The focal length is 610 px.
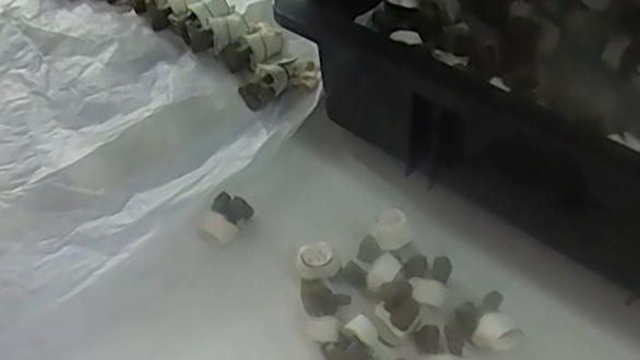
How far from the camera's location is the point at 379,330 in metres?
0.306

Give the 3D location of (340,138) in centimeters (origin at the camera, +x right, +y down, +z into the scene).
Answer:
(1.3, -2.7, 39.6)

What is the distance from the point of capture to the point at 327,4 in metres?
0.340

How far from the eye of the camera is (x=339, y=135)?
395 millimetres

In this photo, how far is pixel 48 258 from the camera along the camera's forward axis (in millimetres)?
329

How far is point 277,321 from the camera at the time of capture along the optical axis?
31.3cm

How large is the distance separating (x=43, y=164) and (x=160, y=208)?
0.253 ft

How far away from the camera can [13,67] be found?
411mm

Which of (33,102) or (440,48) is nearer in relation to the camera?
(440,48)

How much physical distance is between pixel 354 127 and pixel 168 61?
0.435ft

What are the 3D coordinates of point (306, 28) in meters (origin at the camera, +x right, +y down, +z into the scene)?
(-0.007, -0.083, 0.331)

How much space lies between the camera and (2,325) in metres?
0.313

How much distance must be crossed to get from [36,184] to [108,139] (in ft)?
0.156

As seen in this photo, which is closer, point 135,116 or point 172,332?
point 172,332

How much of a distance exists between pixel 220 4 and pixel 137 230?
0.174 meters

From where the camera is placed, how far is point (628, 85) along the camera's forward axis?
1.119 ft

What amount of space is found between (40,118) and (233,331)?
0.189 m

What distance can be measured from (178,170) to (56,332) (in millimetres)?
109

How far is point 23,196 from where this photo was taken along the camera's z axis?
34.4 cm

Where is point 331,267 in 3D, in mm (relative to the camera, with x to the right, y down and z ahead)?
(6, 46, 314)

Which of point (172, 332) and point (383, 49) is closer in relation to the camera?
point (172, 332)
